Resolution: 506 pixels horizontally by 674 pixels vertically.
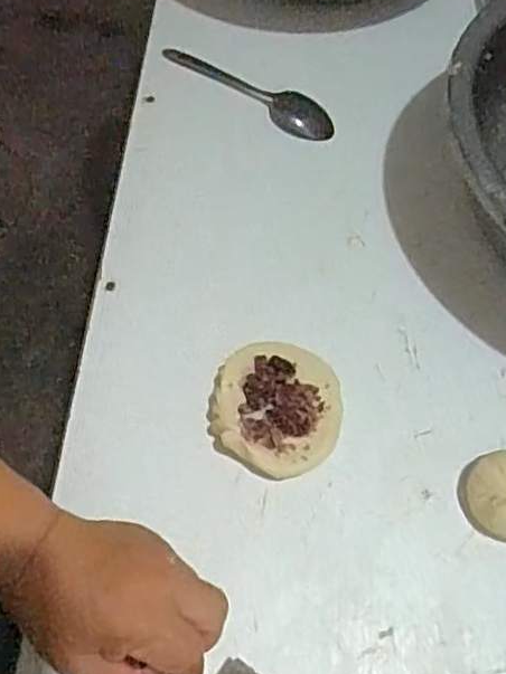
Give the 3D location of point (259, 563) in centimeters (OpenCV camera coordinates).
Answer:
(0.3, 13.8, 42.5)

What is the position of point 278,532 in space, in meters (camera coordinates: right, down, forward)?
(0.015, 0.122, 0.434)

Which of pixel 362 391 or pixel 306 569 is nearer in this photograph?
pixel 306 569

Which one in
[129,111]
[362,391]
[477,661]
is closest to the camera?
[477,661]

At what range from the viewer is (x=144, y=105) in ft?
1.91

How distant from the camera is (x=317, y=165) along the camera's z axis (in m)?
0.56

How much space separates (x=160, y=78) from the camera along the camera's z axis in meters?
0.59

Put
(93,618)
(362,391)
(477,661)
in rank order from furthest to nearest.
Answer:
(362,391) → (477,661) → (93,618)

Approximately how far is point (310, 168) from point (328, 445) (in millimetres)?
240

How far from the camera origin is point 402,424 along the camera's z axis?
46.8 centimetres

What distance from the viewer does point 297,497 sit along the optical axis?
17.51 inches

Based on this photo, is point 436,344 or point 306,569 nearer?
point 306,569

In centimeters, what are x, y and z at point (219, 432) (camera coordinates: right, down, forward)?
(-2.2, 6.0, 43.8)

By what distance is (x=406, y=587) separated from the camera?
1.397 ft

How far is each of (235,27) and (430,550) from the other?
19.35 inches

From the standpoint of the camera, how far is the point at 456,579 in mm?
429

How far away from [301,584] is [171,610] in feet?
0.32

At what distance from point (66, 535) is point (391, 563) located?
200mm

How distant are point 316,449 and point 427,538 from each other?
0.284ft

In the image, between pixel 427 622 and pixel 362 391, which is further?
pixel 362 391

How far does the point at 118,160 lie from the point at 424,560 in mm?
388

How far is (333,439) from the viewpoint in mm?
455

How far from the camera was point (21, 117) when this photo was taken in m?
0.42
